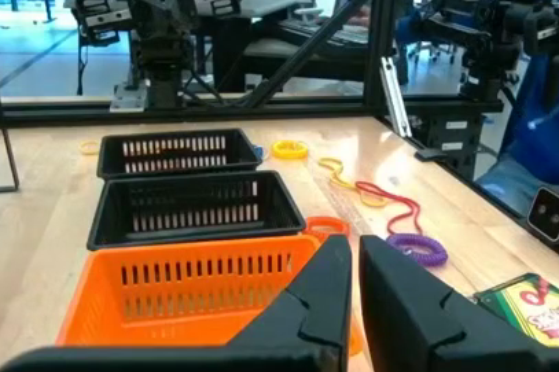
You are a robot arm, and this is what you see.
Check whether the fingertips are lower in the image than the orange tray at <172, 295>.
No
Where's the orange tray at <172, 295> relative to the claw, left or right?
Left
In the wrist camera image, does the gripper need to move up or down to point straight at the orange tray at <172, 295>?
Down
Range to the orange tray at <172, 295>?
306 millimeters
